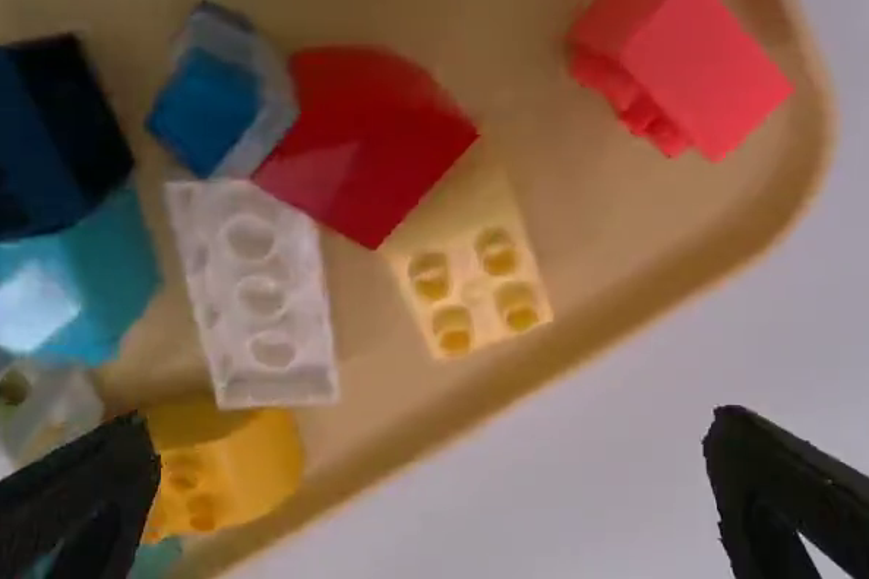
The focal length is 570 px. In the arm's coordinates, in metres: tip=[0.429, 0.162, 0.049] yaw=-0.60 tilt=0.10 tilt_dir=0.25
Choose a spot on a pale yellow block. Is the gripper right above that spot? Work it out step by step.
Pale yellow block: pixel (468, 279)
Spot straight below the gripper: (419, 297)
Offset right in the image ~ 0.012 m
Offset up in the image ~ 0.004 m
Image right, in the arm's axes = (cos(yaw), sin(yaw)) = (cos(-0.60), sin(-0.60)) = (0.825, -0.565)
Image up, in the arm's axes = (-sin(yaw), cos(yaw)) = (0.565, 0.825)
Move = offset right * image right + offset up * image up = 0.012 * (0.825, -0.565) + 0.004 * (0.565, 0.825) = (0.012, -0.003) m
New position = tip + move = (0.429, 0.162) + (0.012, -0.003) = (0.441, 0.159) m
Length of the move = sqrt(0.012**2 + (-0.003)**2) = 0.012 m
Lined up (within 0.02 m)? 0.012 < 0.02, so yes
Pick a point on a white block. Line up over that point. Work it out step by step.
White block: pixel (253, 301)
Spot straight below the gripper: (419, 297)
Offset right in the image ~ -0.042 m
Offset up in the image ~ -0.002 m
Image right, in the arm's axes = (cos(yaw), sin(yaw)) = (cos(-0.60), sin(-0.60)) = (0.825, -0.565)
Image up, in the arm's axes = (-sin(yaw), cos(yaw)) = (0.565, 0.825)
Move = offset right * image right + offset up * image up = -0.042 * (0.825, -0.565) + (-0.002) * (0.565, 0.825) = (-0.036, 0.022) m
New position = tip + move = (0.429, 0.162) + (-0.036, 0.022) = (0.393, 0.184) m
Length of the move = sqrt((-0.036)**2 + 0.022**2) = 0.042 m
Lined up already (within 0.02 m)? 0.042 >= 0.02, so no
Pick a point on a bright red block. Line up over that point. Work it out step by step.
Bright red block: pixel (695, 59)
Spot straight below the gripper: (419, 297)
Offset right in the image ~ 0.053 m
Offset up in the image ~ 0.058 m
Image right, in the arm's axes = (cos(yaw), sin(yaw)) = (cos(-0.60), sin(-0.60)) = (0.825, -0.565)
Image up, in the arm's axes = (-sin(yaw), cos(yaw)) = (0.565, 0.825)
Move = offset right * image right + offset up * image up = 0.053 * (0.825, -0.565) + 0.058 * (0.565, 0.825) = (0.076, 0.018) m
New position = tip + move = (0.429, 0.162) + (0.076, 0.018) = (0.505, 0.180) m
Length of the move = sqrt(0.076**2 + 0.018**2) = 0.078 m
Lined up already (within 0.02 m)? 0.078 >= 0.02, so no
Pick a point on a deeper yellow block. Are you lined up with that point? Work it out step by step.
Deeper yellow block: pixel (245, 464)
Spot straight below the gripper: (419, 297)
Offset right in the image ~ -0.050 m
Offset up in the image ~ -0.052 m
Image right, in the arm's axes = (cos(yaw), sin(yaw)) = (cos(-0.60), sin(-0.60)) = (0.825, -0.565)
Image up, in the arm's axes = (-sin(yaw), cos(yaw)) = (0.565, 0.825)
Move = offset right * image right + offset up * image up = -0.050 * (0.825, -0.565) + (-0.052) * (0.565, 0.825) = (-0.071, -0.015) m
New position = tip + move = (0.429, 0.162) + (-0.071, -0.015) = (0.358, 0.147) m
Length of the move = sqrt((-0.071)**2 + (-0.015)**2) = 0.073 m
Lined up (within 0.02 m)? 0.073 >= 0.02, so no
